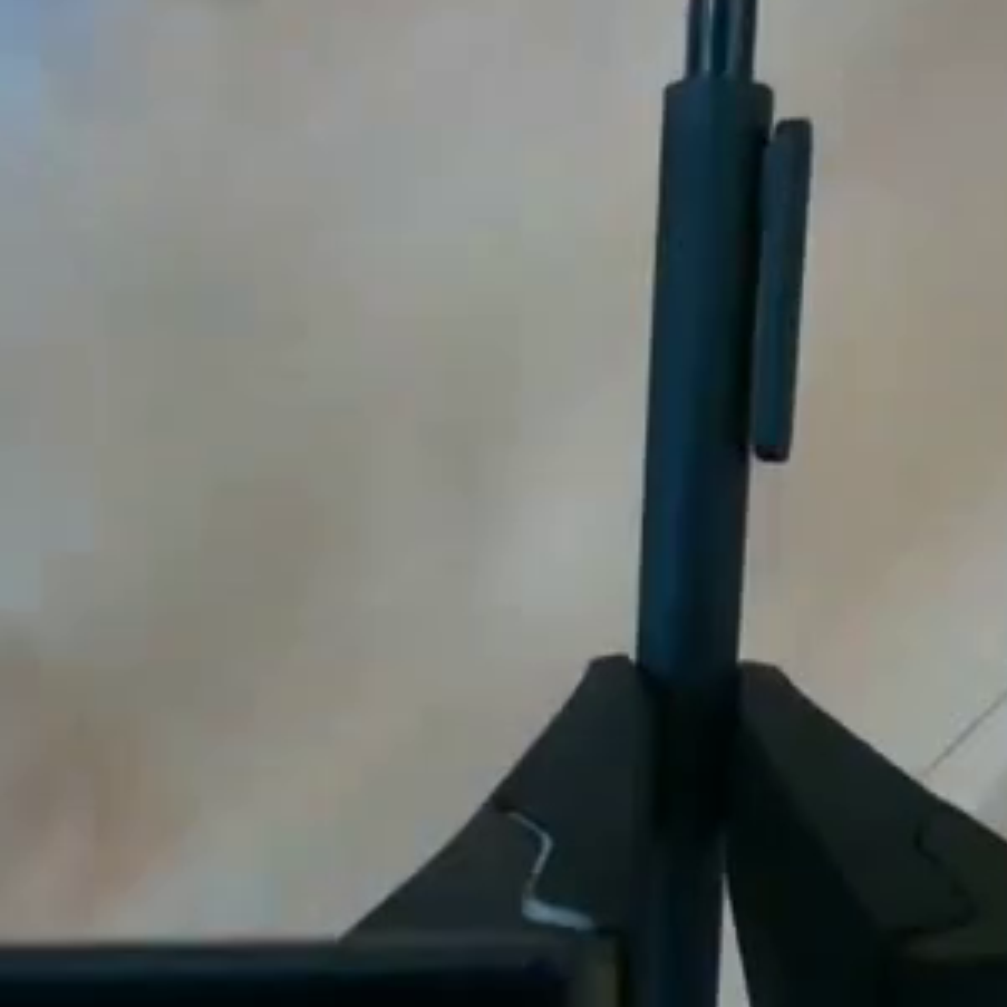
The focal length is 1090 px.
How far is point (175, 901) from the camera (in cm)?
15.3
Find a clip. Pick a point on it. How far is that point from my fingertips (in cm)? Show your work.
Where the fingertips would meet: pixel (684, 714), depth ≈ 11.0 cm
Clip: pixel (777, 279), depth ≈ 9.0 cm
Ahead = object depth - fingertip depth = 9.0 - 11.0 = -2.0 cm
Right of the fingertips ≈ 0.6 cm
Down from the fingertips ≈ -3.9 cm
Total distance = √(ahead² + right² + down²) = √((-2.0)² + 0.6² + (-3.9)²) = 4.4 cm
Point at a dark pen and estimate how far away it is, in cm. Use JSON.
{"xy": [704, 309], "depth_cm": 9.1}
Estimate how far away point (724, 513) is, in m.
0.09
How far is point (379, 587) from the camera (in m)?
0.16
